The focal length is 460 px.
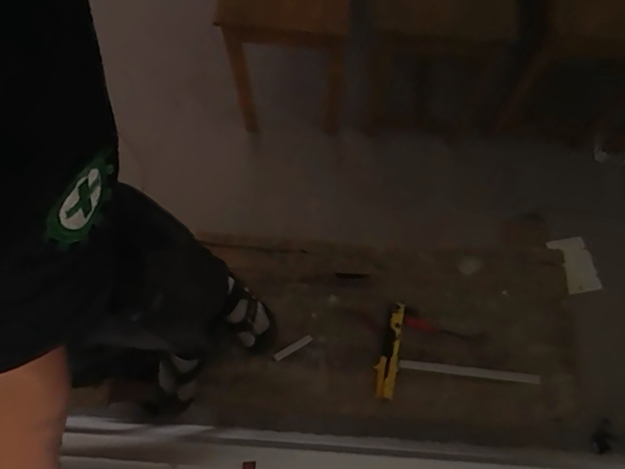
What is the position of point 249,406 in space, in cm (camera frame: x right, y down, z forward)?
(-16.9, 46.2, 122.2)

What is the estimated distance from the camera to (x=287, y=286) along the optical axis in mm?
1256

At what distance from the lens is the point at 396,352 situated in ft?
3.851

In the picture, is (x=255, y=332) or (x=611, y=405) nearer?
(x=255, y=332)

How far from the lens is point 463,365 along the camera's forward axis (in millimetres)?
1181

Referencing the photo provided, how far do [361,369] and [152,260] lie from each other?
2.617 feet

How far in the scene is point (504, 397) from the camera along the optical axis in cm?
116.3

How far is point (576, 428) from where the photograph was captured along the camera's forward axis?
1.784m

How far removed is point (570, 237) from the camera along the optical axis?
6.702 feet

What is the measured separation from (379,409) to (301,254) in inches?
18.31

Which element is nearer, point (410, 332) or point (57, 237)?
point (57, 237)

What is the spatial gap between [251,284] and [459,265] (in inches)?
22.39

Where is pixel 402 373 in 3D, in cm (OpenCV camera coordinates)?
(23.2, 35.8, 117.0)

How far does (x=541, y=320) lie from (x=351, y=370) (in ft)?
1.765

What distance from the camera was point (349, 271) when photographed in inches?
50.34

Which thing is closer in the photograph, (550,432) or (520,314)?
(520,314)

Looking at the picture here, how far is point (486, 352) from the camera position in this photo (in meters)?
1.195

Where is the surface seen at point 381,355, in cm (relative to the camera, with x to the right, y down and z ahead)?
(17.9, 31.1, 117.2)

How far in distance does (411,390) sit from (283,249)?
513 mm

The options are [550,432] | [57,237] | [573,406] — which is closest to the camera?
[57,237]

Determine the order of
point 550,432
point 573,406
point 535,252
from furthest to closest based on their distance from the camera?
point 550,432, point 535,252, point 573,406

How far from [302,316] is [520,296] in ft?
1.960

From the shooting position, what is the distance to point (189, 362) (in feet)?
3.736
